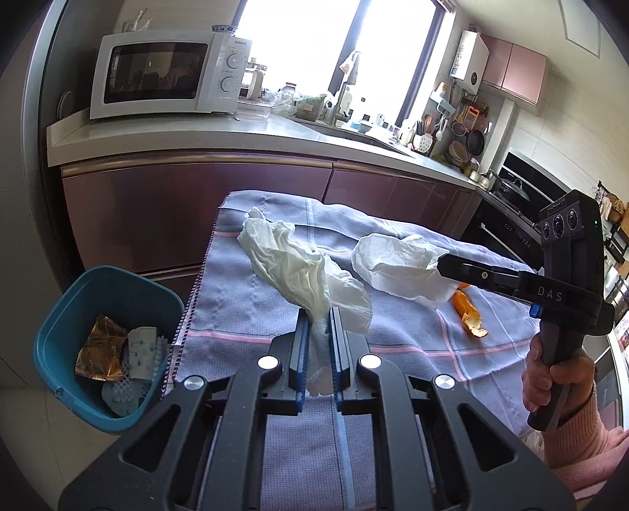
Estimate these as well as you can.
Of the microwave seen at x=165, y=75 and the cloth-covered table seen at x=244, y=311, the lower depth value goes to the cloth-covered table.
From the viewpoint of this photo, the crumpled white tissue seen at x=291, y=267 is 12.0 cm away.
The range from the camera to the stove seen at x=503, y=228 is 136.5 cm.
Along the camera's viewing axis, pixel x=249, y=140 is 49.5 cm out.
